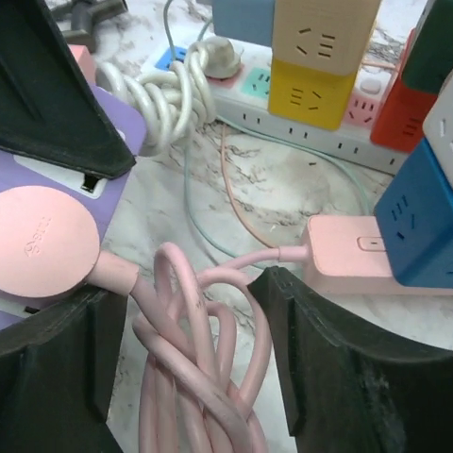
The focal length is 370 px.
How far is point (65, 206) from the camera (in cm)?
11.5
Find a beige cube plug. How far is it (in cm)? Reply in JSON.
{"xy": [320, 35], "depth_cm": 22.7}
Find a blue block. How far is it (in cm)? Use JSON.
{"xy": [446, 241], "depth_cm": 17.3}
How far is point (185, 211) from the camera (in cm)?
30.0
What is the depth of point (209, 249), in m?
0.282
